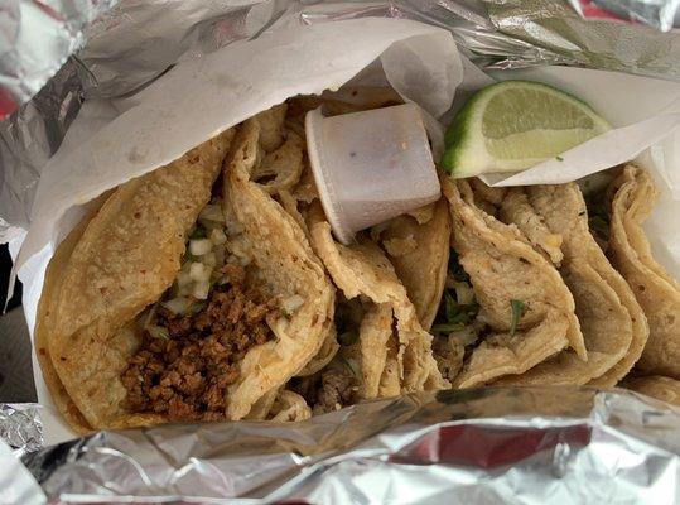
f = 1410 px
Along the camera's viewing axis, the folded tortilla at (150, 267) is 50.4 cm out.
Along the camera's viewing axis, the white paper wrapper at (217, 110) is 50.0 cm out.
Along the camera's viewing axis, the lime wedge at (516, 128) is 53.3 cm out.
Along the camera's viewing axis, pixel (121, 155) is 49.8 cm out.
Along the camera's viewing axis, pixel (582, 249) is 53.0 cm out.
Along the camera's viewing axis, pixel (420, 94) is 55.1 cm out.
